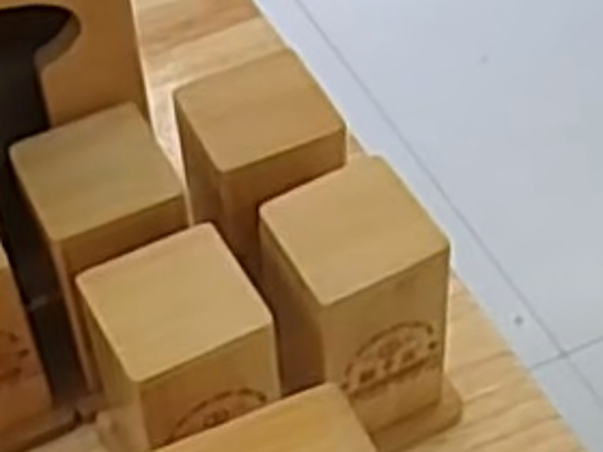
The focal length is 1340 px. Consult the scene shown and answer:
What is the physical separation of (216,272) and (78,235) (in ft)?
0.150

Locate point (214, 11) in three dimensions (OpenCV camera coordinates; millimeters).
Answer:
(-38, -92, 578)

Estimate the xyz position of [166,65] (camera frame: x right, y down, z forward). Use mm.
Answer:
(-56, -67, 562)

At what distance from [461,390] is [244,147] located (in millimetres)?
113

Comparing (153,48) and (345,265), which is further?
(153,48)

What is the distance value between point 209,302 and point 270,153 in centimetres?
5.9

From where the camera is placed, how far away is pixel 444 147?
157.4cm

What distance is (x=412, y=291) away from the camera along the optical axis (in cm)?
38.4

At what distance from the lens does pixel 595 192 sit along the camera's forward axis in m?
1.510

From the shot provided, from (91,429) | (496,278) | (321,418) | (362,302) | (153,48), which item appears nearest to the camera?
(321,418)

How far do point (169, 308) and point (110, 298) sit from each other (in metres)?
0.017

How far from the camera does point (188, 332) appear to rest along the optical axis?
1.196ft

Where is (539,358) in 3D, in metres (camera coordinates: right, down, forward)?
(0.234, 0.130, 1.330)

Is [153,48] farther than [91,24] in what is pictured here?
Yes

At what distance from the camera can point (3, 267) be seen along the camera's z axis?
38.4cm

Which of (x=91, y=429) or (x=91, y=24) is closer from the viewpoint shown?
(x=91, y=24)

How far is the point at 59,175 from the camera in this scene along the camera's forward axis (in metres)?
0.408

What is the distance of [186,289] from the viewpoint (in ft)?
1.220

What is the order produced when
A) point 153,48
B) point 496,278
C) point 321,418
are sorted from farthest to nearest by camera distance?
point 496,278, point 153,48, point 321,418

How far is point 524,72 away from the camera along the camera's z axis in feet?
5.152

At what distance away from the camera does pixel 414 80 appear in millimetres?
1615

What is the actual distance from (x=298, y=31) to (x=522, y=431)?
1203 millimetres

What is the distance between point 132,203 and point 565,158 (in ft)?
3.872
